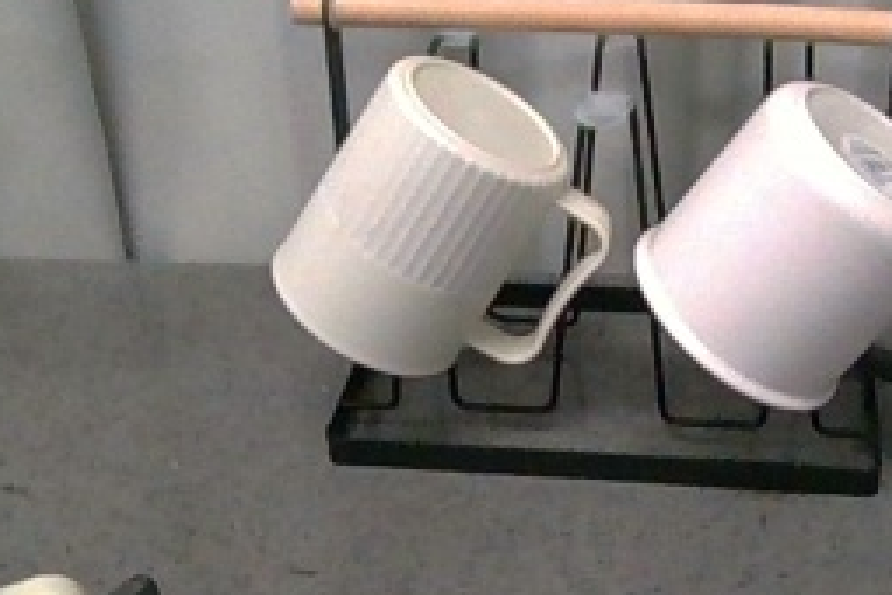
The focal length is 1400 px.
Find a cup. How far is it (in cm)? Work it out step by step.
Pixel: (446, 176)
Edge pixels: (365, 362), (534, 108)
Apparent size = √((534 − 365)² + (362 − 108)²) = 305 px
True size ≈ 11.5 cm
Depth = focal length × true size ÷ apparent size = 1400 × 11.5 ÷ 305 = 52.8 cm
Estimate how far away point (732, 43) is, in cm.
59.3
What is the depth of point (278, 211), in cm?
71.3
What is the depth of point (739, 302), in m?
0.487
